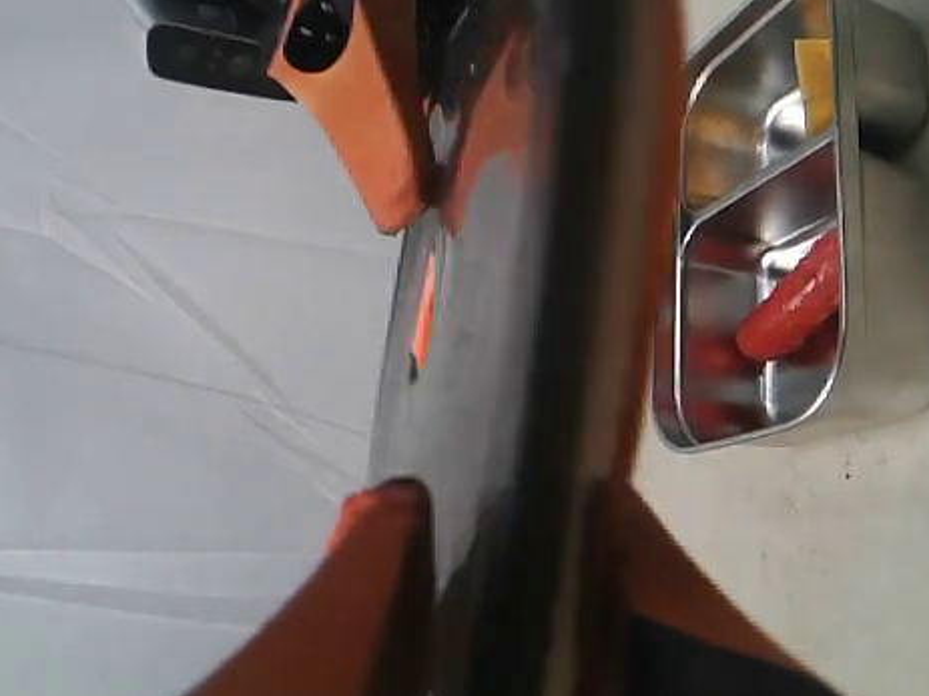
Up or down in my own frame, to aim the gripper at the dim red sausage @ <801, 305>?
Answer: Down.
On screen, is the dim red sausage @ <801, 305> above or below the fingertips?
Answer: Above.
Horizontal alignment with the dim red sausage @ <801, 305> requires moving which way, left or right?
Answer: Right.
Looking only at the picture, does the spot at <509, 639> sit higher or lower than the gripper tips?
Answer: Lower.
